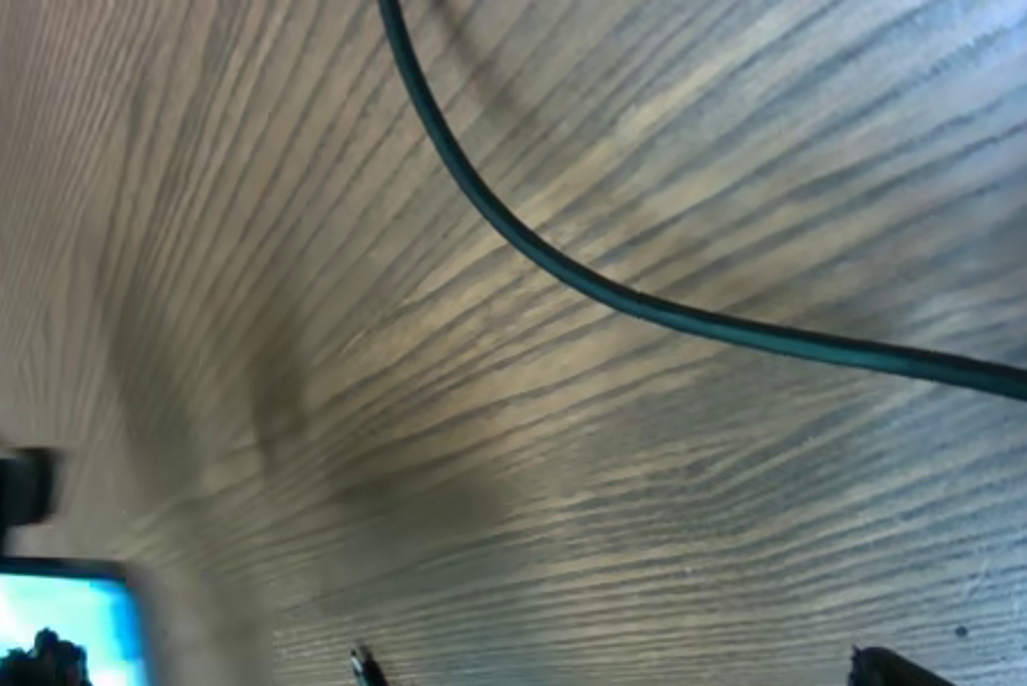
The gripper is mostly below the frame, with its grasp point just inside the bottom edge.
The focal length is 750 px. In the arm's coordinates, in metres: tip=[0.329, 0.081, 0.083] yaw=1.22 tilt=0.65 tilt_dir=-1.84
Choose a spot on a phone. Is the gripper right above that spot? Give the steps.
Phone: pixel (12, 597)
Spot straight below the gripper: (747, 412)
Gap right in the picture ≈ -0.126 m
Gap up in the picture ≈ -0.043 m
Picture right, in the arm's axes = (cos(yaw), sin(yaw)) = (cos(1.22), sin(1.22)) = (0.344, 0.939)
Picture up, in the arm's axes = (-sin(yaw), cos(yaw)) = (-0.939, 0.344)
Move = gap right * picture right + gap up * picture up = -0.126 * (0.344, 0.939) + (-0.043) * (-0.939, 0.344) = (-0.003, -0.133) m
New position = tip + move = (0.329, 0.081) + (-0.003, -0.133) = (0.326, -0.052) m
Distance to move = sqrt((-0.003)^2 + (-0.133)^2) = 0.133 m
Lined up (within 0.02 m)? 0.133 >= 0.02, so no
